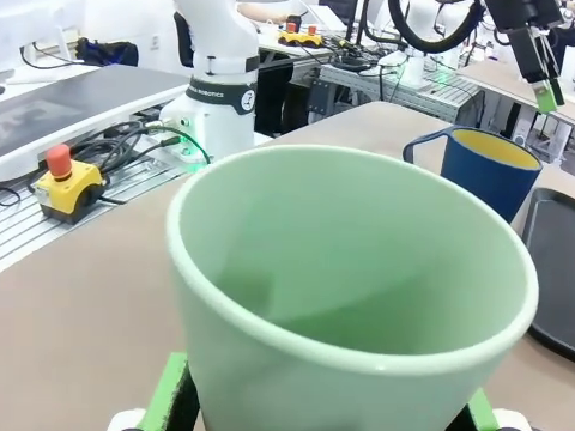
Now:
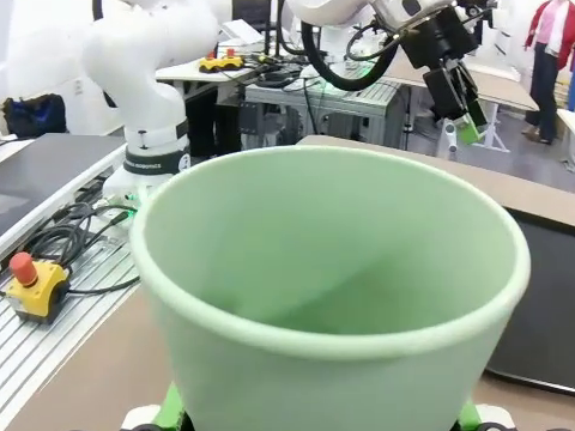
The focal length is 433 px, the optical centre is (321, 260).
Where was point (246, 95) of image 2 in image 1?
[320, 73]
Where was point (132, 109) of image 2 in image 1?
[205, 33]
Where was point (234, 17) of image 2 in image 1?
[320, 4]
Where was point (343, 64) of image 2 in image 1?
[422, 59]
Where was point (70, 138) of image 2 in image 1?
[137, 70]
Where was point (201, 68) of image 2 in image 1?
[281, 40]
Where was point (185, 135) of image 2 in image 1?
[253, 72]
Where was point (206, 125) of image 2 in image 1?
[275, 99]
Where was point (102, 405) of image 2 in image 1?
[95, 276]
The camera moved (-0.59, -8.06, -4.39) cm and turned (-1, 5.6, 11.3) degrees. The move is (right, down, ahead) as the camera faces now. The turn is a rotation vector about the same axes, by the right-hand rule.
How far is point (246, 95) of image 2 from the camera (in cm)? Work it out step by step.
Same point in image 1: (320, 73)
Lens distortion: too large to triangulate
Depth ≈ 167.7 cm
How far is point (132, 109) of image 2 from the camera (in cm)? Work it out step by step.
Same point in image 1: (205, 33)
Lens distortion: too large to triangulate
Depth ≈ 62.5 cm
